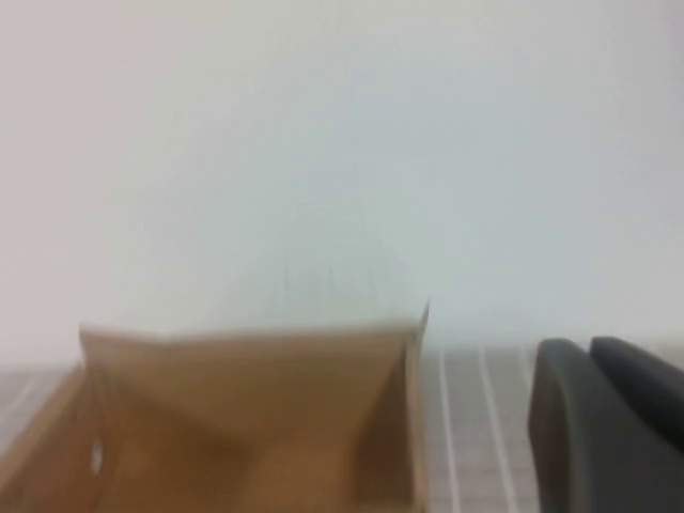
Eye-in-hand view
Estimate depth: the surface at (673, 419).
7.2cm
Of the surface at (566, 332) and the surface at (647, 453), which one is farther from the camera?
The surface at (566, 332)
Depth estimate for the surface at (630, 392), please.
8.4cm
